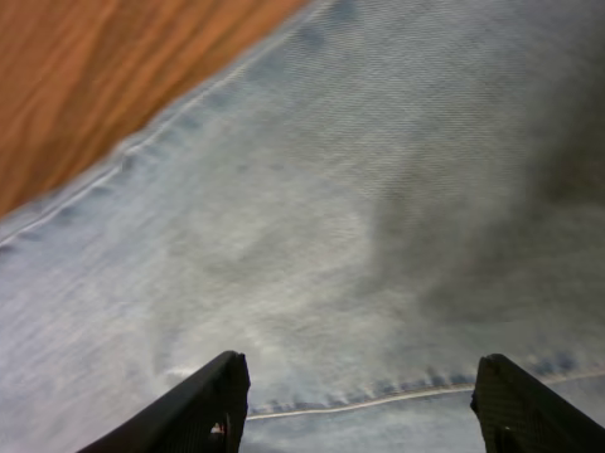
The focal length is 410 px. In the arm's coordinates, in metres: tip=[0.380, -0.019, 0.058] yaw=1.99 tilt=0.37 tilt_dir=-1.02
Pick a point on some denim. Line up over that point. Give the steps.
Denim: pixel (453, 186)
Where the gripper would land: (427, 241)
Offset right in the image ≈ 0.007 m
Offset up in the image ≈ 0.022 m
Image right, in the arm's axes = (cos(yaw), sin(yaw)) = (cos(1.99), sin(1.99)) = (-0.407, 0.913)
Image up, in the arm's axes = (-sin(yaw), cos(yaw)) = (-0.913, -0.407)
Move = offset right × image right + offset up × image up = 0.007 × (-0.407, 0.913) + 0.022 × (-0.913, -0.407) = (-0.023, -0.003) m
Goal = tip + move = (0.380, -0.019) + (-0.023, -0.003) = (0.357, -0.022) m
Distance to move = √((-0.023)² + (-0.003)²) = 0.023 m
Lined up before the move (within 0.02 m)? 0.023 ≥ 0.02, so no
